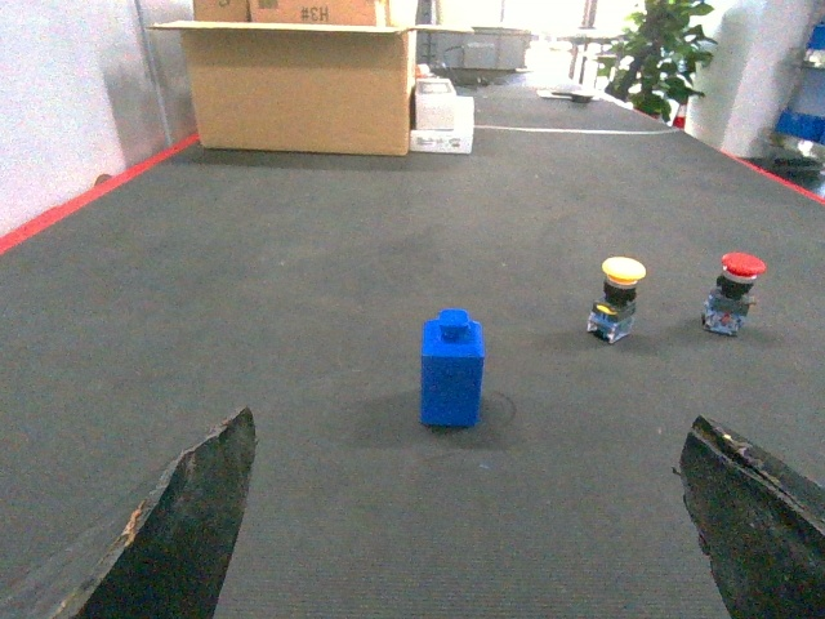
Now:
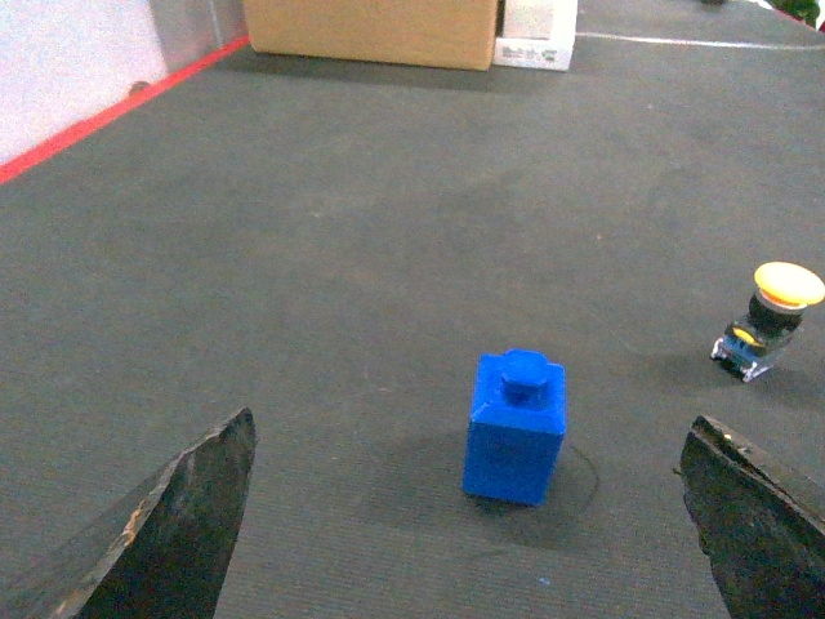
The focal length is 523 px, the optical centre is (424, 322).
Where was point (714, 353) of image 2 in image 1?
[589, 328]
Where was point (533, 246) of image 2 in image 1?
[455, 274]
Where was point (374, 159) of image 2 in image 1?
[321, 223]
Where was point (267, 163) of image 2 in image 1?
[231, 230]
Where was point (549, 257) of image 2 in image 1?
[468, 280]
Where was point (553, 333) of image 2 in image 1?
hidden
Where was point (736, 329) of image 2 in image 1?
[598, 305]
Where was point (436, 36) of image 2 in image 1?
[361, 130]
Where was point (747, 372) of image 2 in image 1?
[610, 336]
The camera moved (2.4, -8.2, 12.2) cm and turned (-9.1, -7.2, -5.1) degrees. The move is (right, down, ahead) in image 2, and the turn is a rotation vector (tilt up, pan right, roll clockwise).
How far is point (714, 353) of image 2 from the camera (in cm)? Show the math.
In image 1: (589, 328)
Lens distortion: small
Without the rotation = (589, 328) rotated by (9.1, 7.2, 5.1) degrees = (669, 261)
Shift in y = 261 − 353 = -92 px
Pixels from centre = 261 − 322 = -61 px
Depth = (focal length × move down − pixels from centre × move ahead) ÷ shift = (523 × (-8.2) − (-61) × 12.2) ÷ (-92) = (-4288.6 − (-744.2)) ÷ (-92) = -3544.4 ÷ (-92) = 38.5 cm
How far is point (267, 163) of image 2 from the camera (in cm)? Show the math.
In image 1: (231, 230)
Lens distortion: small
Without the rotation = (231, 230) rotated by (9.1, 7.2, 5.1) degrees = (309, 132)
Shift in x = 309 − 267 = 42 px
Pixels from centre = 309 − 424 = -115 px
Depth = (focal length × move right − pixels from centre × move ahead) ÷ shift = (523 × 2.4 − (-115) × 12.2) ÷ 42 = (1255.2 − (-1403)) ÷ 42 = 2658.2 ÷ 42 = 63.3 cm
